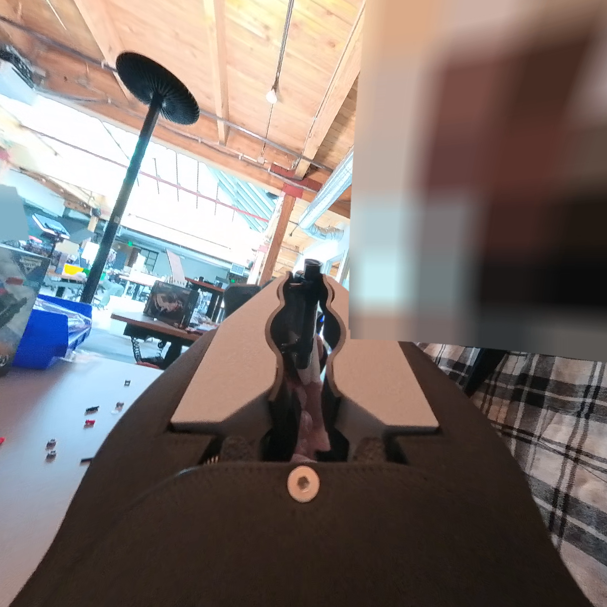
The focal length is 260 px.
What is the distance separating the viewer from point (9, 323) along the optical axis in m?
0.381

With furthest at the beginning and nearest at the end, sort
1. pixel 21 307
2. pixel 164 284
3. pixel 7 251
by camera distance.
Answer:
pixel 164 284 > pixel 21 307 > pixel 7 251

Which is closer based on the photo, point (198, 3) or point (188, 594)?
point (188, 594)

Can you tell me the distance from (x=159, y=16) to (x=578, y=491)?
4.196 meters

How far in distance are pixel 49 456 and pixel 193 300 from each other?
5.021 ft

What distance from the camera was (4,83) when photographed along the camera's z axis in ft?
9.884

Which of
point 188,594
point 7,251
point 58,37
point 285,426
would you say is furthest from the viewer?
point 58,37

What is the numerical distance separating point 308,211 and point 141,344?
3.012 metres

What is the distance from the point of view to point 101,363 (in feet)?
1.844

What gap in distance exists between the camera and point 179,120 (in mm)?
1574

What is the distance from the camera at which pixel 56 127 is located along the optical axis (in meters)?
4.585

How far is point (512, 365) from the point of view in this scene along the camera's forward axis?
21.7 cm

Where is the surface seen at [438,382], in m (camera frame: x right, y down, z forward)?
(0.039, 0.022, 0.074)

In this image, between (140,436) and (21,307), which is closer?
(140,436)

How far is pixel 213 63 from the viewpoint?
2644 mm

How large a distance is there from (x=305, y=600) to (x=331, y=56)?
3.490 metres

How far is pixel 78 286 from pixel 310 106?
3.627m

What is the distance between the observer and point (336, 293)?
0.114 m

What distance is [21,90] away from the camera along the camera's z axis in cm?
314.7

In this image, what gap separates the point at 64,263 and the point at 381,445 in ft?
11.985

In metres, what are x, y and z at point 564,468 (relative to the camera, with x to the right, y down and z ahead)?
(0.160, 0.101, 0.158)

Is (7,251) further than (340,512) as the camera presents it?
Yes

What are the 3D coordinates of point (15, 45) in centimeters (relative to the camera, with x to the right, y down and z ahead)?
(-356.6, -319.5, 325.7)
